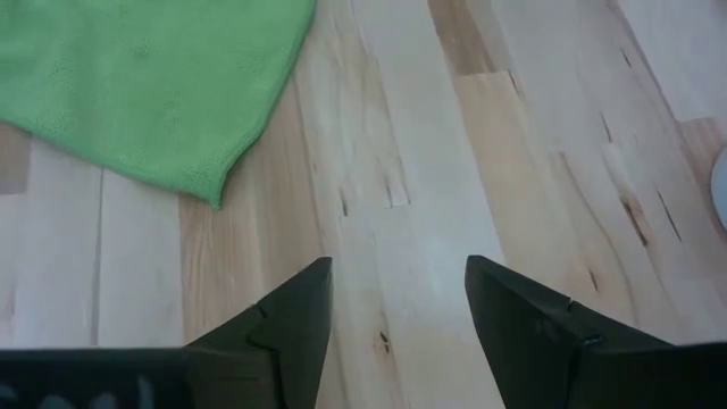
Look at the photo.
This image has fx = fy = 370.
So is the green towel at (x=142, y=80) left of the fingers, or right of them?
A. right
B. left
B

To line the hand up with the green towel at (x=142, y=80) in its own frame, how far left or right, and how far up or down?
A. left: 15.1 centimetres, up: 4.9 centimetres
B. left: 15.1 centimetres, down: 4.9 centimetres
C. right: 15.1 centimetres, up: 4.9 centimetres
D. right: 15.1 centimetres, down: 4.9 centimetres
A

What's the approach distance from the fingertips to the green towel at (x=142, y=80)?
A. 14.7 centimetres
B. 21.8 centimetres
A

